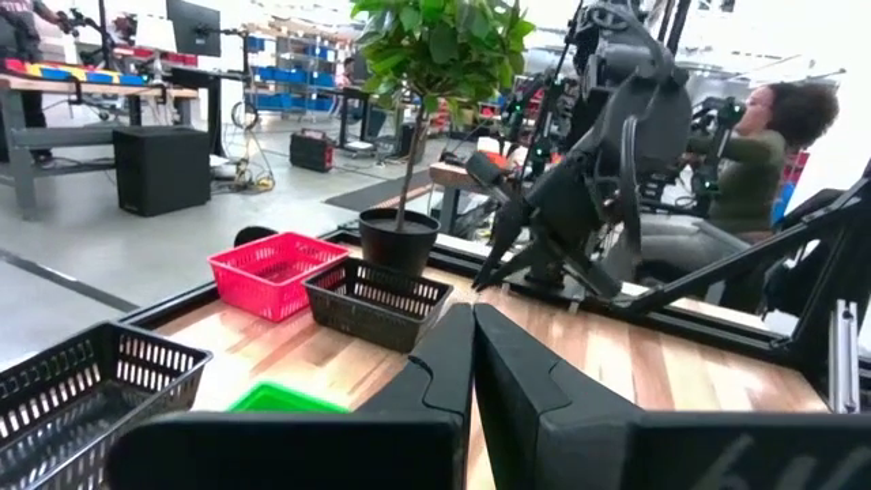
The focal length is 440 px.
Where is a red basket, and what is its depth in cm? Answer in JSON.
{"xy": [249, 278], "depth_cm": 51.6}
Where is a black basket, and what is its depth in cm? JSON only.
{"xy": [116, 376], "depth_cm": 39.6}
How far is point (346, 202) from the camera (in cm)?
398.2
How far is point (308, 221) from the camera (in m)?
3.39
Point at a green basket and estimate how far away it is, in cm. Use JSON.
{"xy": [270, 396], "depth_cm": 32.6}
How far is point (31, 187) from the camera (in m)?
2.67
